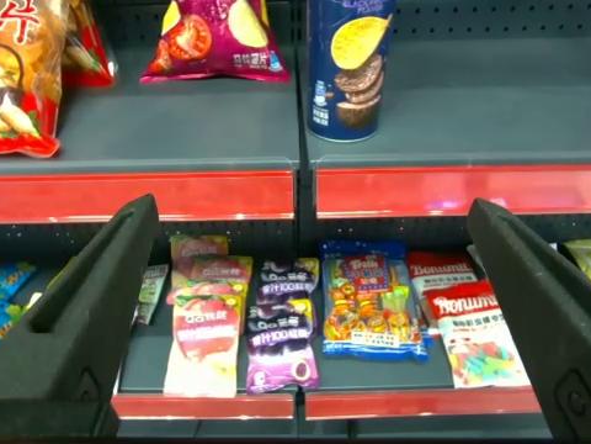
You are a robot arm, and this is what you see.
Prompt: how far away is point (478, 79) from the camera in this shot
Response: about 45.3 centimeters

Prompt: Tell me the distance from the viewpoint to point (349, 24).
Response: about 29.2 centimeters

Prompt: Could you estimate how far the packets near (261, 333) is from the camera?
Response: about 65.9 centimeters

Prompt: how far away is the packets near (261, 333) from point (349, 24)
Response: about 50.2 centimeters

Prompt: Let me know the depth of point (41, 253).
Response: about 78.6 centimeters

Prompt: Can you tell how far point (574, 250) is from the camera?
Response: about 80.0 centimeters

